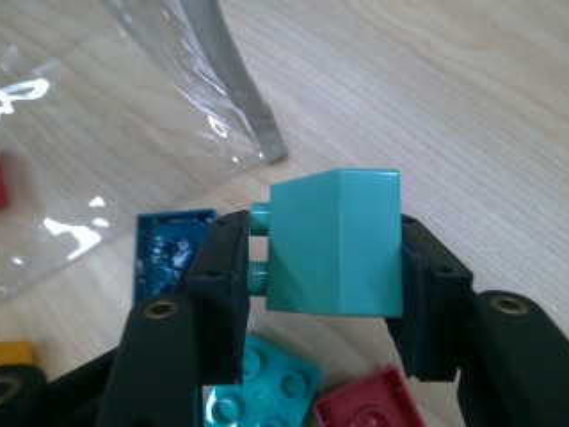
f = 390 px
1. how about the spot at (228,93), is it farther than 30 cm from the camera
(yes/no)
no
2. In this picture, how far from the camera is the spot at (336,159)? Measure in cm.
about 16.8 cm
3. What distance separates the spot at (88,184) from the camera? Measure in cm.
about 17.4 cm
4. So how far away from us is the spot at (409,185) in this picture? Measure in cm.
about 16.2 cm
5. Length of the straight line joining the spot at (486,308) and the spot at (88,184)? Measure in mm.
about 166 mm
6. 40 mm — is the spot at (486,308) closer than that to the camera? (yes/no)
no
